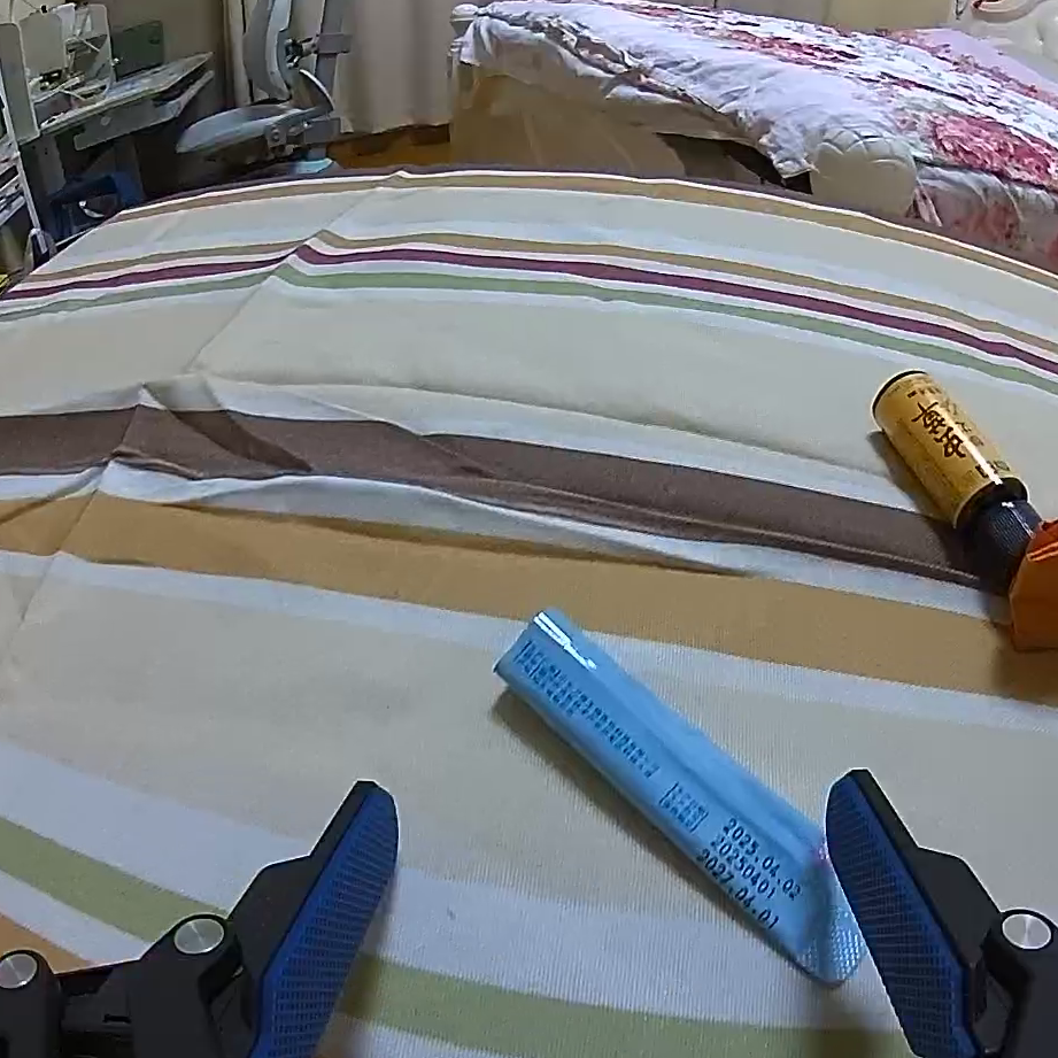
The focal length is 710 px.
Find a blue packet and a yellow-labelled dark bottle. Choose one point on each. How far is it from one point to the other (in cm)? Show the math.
Blue packet: pixel (757, 847), depth ≈ 12.0 cm
Yellow-labelled dark bottle: pixel (929, 432), depth ≈ 18.1 cm
Gap across the image ≈ 11.3 cm
Depth gap = 18.1 − 12.0 = 6.1 cm
Straight-line distance = √(gap across the image² + depth gap²) = √(11.3² + 6.1²) = 12.8 cm
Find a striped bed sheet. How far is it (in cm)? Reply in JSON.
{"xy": [208, 537], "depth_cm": 16.3}
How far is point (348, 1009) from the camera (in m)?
0.102
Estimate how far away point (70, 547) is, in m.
0.159
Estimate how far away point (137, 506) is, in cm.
16.9
